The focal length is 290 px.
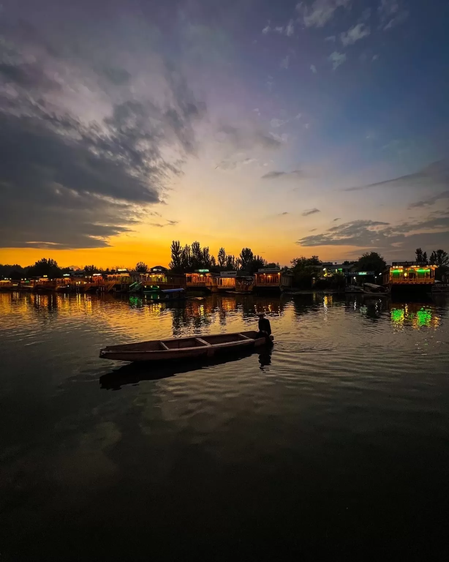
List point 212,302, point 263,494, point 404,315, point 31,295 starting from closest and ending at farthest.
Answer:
point 263,494 → point 404,315 → point 212,302 → point 31,295

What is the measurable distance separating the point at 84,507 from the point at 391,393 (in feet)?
32.6

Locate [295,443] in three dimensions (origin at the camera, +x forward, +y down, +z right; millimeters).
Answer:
(7305, 4159, 1820)

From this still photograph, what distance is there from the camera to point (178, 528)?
499 cm

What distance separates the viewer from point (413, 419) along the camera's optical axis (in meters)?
8.45

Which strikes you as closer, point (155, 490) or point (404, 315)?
point (155, 490)

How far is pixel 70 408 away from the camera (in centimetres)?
971

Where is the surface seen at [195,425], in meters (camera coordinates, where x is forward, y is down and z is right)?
(8.33, 4.21, -0.85)

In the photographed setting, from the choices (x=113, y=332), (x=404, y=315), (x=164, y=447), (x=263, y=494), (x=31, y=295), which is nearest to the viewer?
(x=263, y=494)

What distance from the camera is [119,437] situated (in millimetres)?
7855

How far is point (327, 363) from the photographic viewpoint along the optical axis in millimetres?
13672

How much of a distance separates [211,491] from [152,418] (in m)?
3.67

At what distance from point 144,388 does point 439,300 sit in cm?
5041

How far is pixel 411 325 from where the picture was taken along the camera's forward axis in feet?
77.7

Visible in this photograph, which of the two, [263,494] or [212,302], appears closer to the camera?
[263,494]

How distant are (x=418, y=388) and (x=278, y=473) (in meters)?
7.46

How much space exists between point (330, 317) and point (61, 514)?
2754cm

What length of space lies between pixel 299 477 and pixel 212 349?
846 centimetres

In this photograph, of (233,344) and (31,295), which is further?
(31,295)

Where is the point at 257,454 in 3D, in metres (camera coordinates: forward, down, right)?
(6.92, 4.21, 0.81)

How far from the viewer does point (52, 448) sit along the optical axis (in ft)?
24.4

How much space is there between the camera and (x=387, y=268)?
6325cm

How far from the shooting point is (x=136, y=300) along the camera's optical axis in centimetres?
5200
